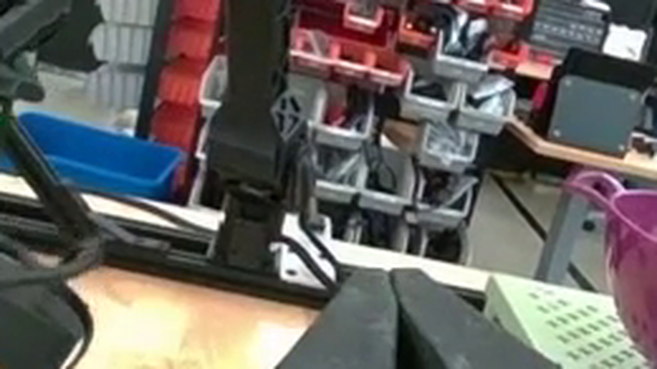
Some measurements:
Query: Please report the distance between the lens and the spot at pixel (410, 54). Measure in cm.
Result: 229.5 cm
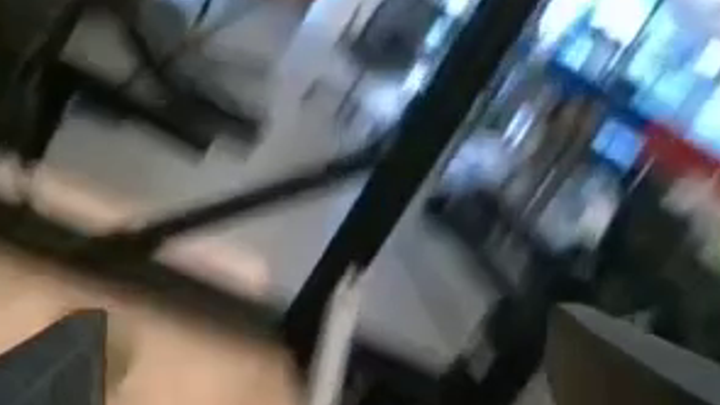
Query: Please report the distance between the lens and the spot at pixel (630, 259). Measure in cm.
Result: 82.1 cm
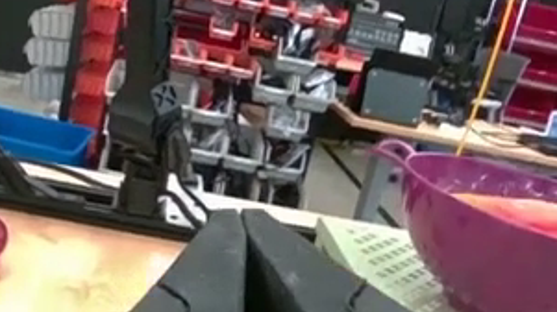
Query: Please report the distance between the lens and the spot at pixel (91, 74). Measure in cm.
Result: 261.9 cm
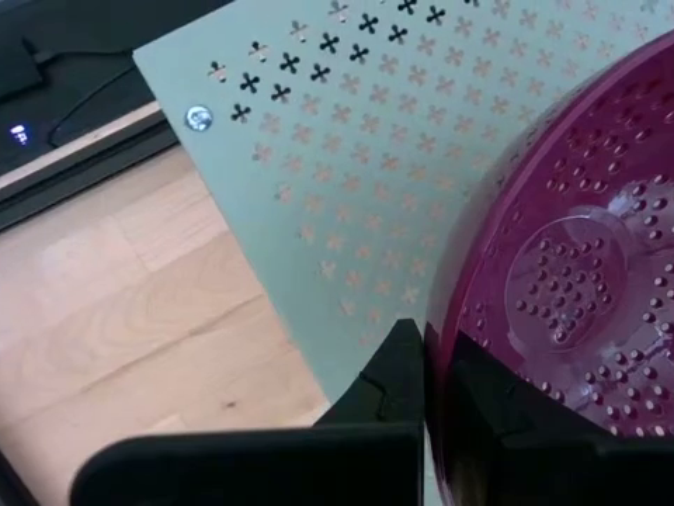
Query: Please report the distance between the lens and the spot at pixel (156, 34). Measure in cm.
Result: 63.4 cm
